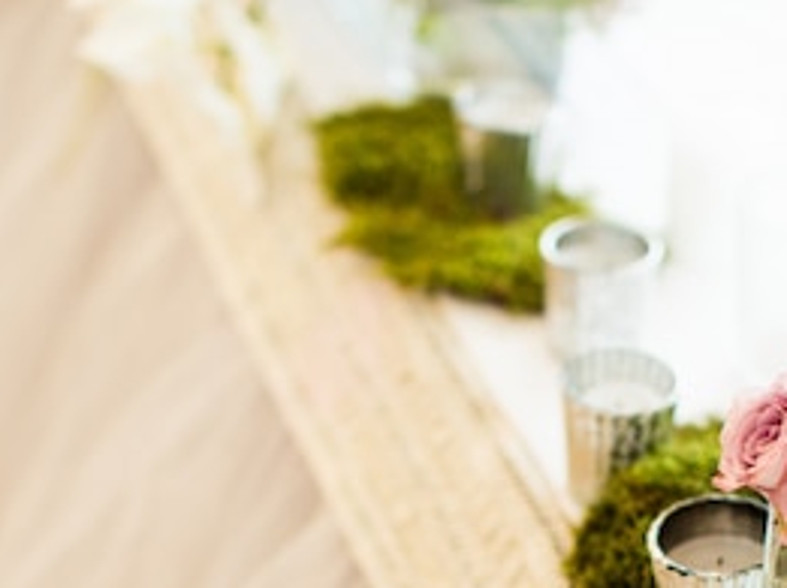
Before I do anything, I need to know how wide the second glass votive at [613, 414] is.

0.05 m.

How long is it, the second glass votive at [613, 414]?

0.07 m.

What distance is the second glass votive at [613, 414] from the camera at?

1.28 m.

